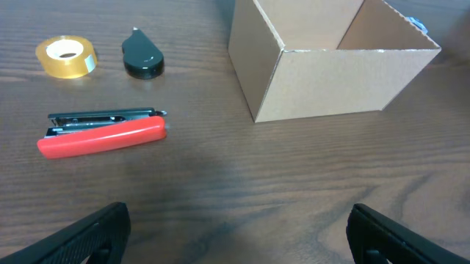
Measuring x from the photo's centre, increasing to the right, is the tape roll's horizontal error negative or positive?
Negative

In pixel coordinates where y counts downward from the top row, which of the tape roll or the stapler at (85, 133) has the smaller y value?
The tape roll

